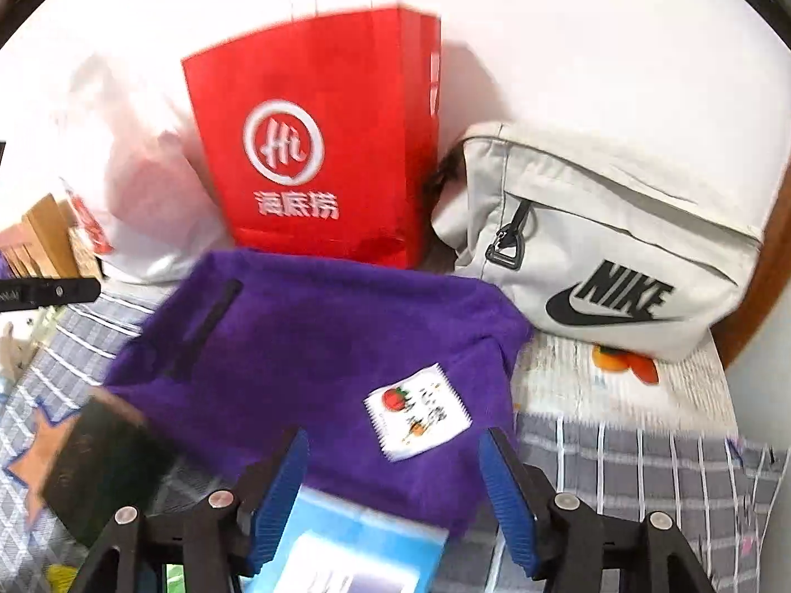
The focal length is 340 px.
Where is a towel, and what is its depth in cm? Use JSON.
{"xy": [320, 345], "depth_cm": 30.5}
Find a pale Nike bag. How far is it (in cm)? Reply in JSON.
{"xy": [597, 267], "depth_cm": 24.2}
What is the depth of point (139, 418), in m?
0.198
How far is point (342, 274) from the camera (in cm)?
32.9
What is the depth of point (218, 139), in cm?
26.6
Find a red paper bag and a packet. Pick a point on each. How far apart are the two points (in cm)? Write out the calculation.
Red paper bag: at (320, 156), depth ~ 26.0 cm
Packet: at (418, 412), depth ~ 24.8 cm
Gap in the image plane ~ 22.8 cm
Depth gap = 26.0 - 24.8 = 1.2 cm
Straight-line distance = sqrt(gap in the image plane**2 + depth gap**2) = sqrt(22.8**2 + 1.2**2) = 22.8 cm
